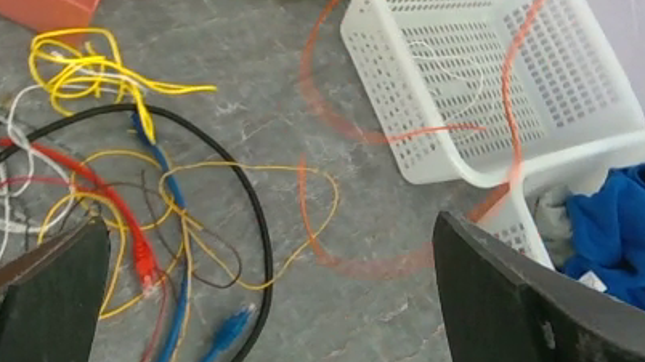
the orange tray located at (60, 0) left-right relation to gripper - left
fingers to the orange tray located at (60, 0) forward along the gripper's pointing direction - 0.31 m
